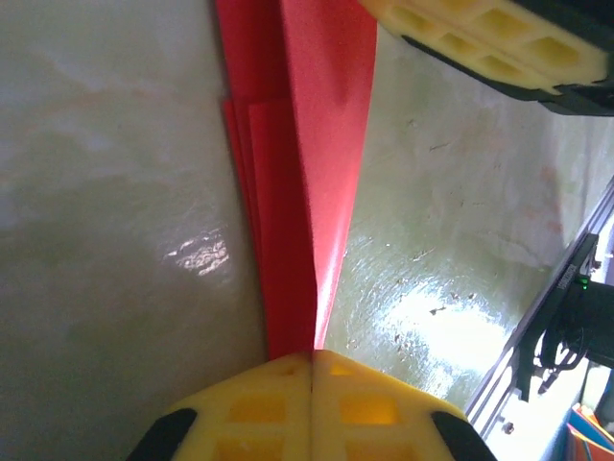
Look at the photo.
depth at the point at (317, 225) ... 86 millimeters.
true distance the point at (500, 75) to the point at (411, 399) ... 75 millimeters.
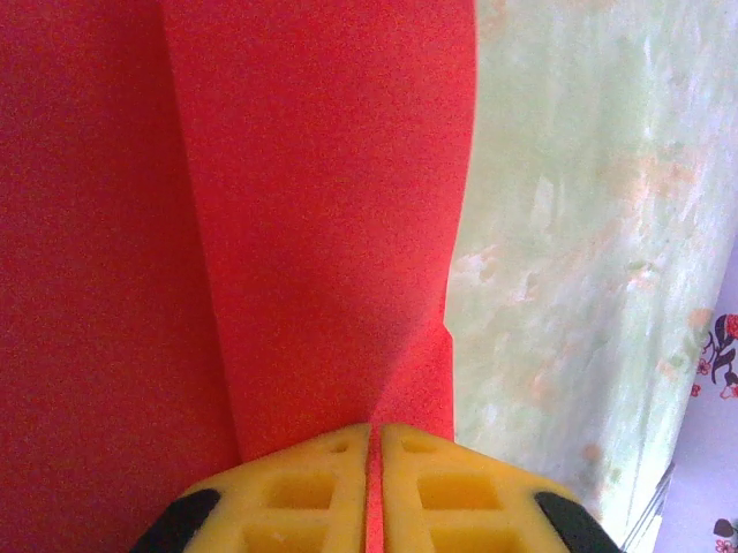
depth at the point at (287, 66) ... 62 millimeters.
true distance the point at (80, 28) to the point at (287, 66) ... 25 millimeters.
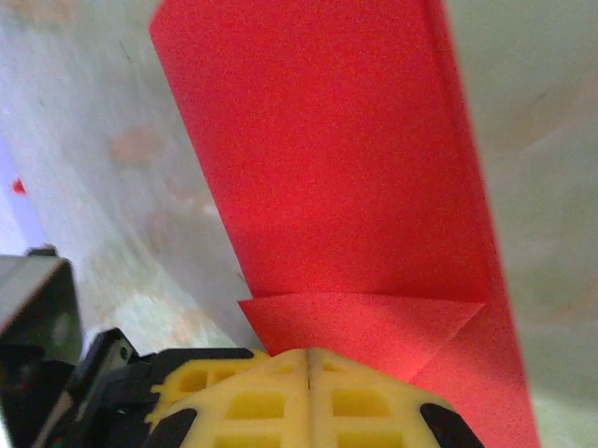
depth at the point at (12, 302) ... 94 millimeters.
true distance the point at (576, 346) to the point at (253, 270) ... 108 millimeters.
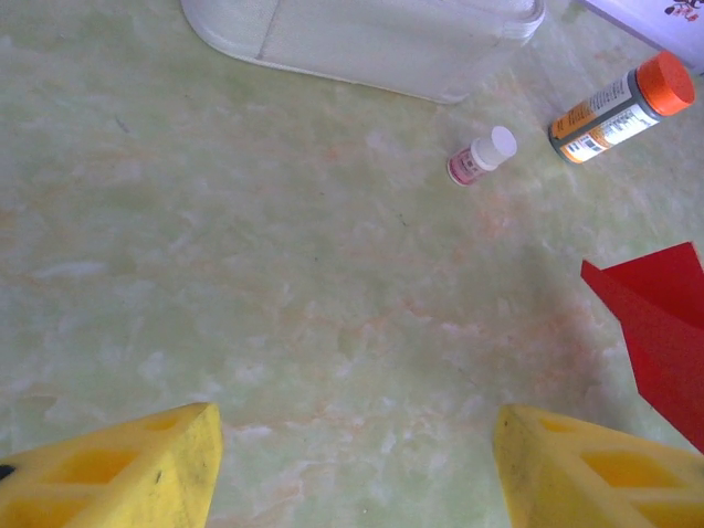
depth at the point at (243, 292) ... 252 millimeters.
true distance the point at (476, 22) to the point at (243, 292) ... 240 millimeters.
